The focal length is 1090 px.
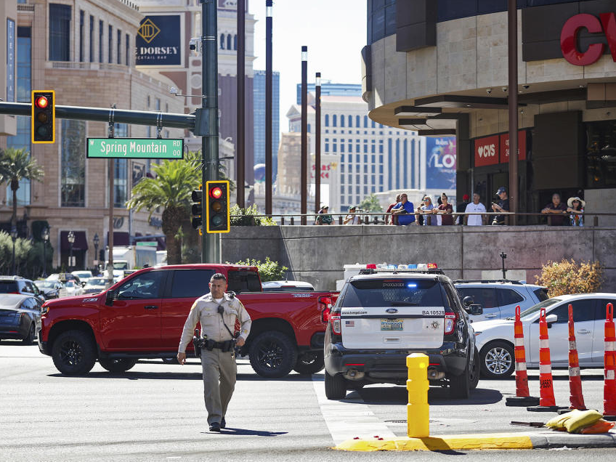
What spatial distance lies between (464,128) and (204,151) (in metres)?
24.2

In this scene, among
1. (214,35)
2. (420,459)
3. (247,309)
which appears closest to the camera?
(420,459)

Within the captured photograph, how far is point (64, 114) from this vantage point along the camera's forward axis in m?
25.1

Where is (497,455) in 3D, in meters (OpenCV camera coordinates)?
(1.83, 2.15, 10.48)

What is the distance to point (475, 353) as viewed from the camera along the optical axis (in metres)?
16.5

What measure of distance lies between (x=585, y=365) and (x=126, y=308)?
27.2 feet

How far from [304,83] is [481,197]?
10.7m

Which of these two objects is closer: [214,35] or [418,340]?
[418,340]

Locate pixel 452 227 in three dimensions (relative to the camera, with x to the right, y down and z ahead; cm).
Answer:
(454, -13, 3433)

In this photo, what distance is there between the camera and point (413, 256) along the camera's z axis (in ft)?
116

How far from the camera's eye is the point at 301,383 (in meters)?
18.5

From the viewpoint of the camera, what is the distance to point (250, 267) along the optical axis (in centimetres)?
2061

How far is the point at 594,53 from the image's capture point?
1374 inches

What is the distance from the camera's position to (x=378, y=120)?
48.1 m

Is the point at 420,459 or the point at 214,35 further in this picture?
the point at 214,35

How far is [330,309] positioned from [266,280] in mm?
21365

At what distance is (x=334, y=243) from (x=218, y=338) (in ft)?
83.3

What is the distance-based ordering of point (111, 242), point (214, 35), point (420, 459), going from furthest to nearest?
point (111, 242) > point (214, 35) > point (420, 459)

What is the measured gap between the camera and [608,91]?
36.9 m

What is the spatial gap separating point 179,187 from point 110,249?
16.1 metres

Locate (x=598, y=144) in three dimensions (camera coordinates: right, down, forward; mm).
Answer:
(10632, -3172, 39809)

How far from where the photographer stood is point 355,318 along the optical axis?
15029 millimetres

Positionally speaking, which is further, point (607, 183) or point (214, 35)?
point (607, 183)
